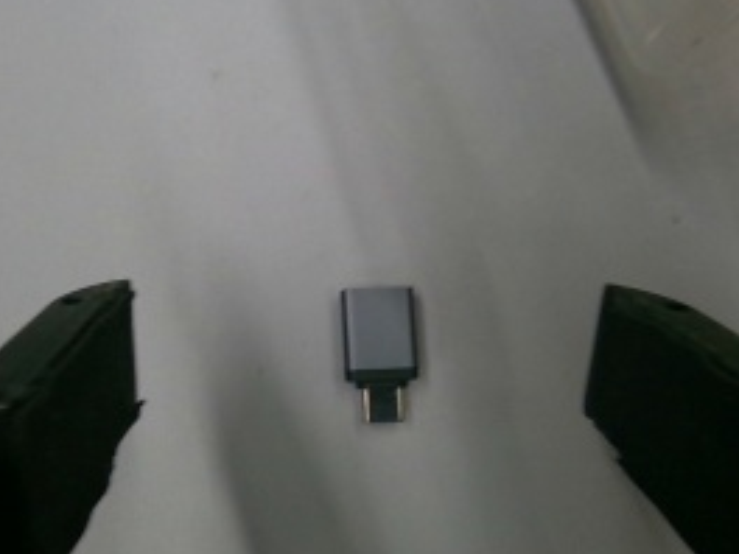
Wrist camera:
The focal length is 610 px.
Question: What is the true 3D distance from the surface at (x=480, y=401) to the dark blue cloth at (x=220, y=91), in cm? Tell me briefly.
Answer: I can't spot any dark blue cloth.

